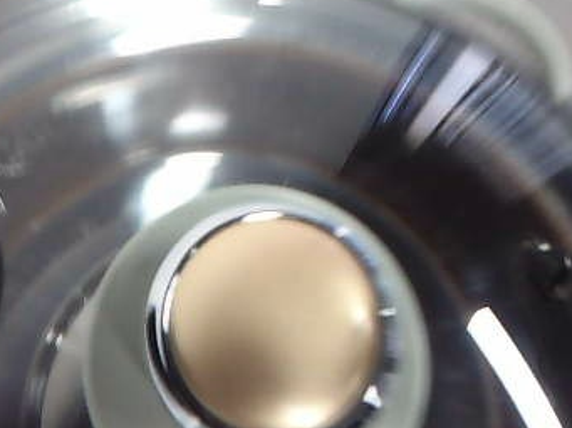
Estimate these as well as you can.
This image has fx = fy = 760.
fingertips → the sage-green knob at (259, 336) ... 0.6 inches
